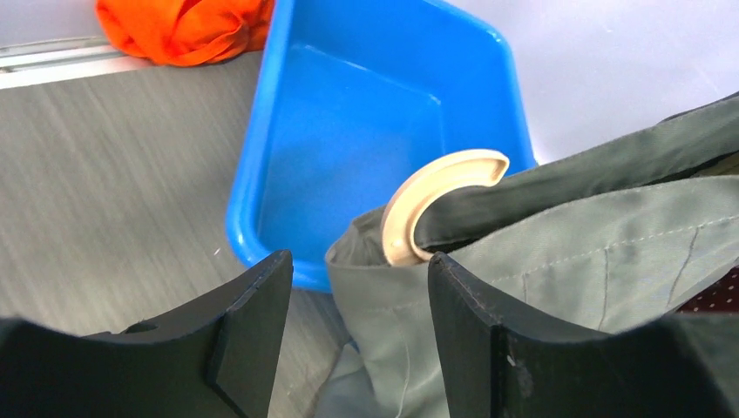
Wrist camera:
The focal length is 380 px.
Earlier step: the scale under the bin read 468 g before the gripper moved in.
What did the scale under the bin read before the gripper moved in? The scale read 468 g.
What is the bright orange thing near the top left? It looks like a crumpled piece of orange cloth.
How far does the camera sit from the blue bin at column 366, row 113? 506 mm.
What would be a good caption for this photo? A two-fingered gripper reaches toward grey fabric and a pale curved piece beside a blue bin.
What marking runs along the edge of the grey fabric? A line of stitching
